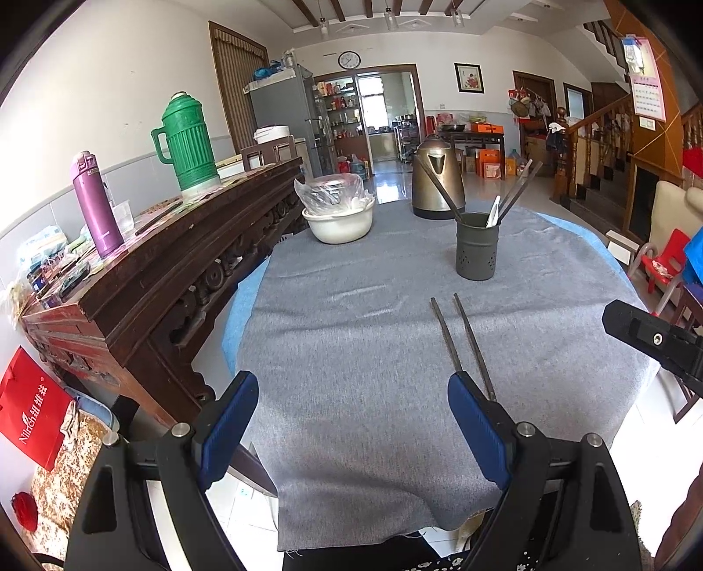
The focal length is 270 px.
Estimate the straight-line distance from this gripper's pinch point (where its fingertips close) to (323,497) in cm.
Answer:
17.1

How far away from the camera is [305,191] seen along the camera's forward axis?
0.574 meters

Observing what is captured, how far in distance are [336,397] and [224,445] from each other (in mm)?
228

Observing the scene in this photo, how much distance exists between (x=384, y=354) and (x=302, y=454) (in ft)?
0.520

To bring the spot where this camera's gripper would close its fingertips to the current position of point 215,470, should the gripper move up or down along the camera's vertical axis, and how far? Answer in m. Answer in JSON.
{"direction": "down", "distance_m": 0.017}

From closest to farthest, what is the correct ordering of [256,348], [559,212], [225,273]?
[256,348]
[225,273]
[559,212]

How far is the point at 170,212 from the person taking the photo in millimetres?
468

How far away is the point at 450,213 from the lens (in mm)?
655

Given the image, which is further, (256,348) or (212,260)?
(212,260)

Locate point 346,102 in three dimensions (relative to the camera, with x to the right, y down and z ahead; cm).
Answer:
(-6.8, -332.5, 363.6)

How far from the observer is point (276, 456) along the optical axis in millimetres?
242

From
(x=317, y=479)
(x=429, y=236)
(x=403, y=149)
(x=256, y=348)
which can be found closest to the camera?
(x=317, y=479)

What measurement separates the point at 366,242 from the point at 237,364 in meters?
0.395

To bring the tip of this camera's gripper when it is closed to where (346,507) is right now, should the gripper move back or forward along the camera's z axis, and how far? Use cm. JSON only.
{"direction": "forward", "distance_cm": 6.6}

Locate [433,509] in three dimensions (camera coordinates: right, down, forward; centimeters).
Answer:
(7.8, 19.5, 18.7)

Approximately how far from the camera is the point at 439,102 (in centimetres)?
338.4

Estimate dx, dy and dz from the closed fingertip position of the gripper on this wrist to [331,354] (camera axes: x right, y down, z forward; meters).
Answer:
(-0.025, 0.036, 0.217)

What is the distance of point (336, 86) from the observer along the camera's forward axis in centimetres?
346.3

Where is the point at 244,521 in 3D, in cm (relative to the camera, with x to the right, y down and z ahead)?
(-36.2, 75.3, 63.7)

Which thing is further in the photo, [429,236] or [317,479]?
[429,236]

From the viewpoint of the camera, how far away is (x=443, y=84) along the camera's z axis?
3171 mm

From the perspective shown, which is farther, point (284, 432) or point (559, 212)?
point (559, 212)

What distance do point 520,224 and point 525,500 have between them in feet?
2.369

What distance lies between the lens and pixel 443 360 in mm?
307

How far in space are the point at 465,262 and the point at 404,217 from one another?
342 millimetres

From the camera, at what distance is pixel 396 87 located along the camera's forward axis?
11.565 feet

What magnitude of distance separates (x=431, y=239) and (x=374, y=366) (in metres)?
0.374
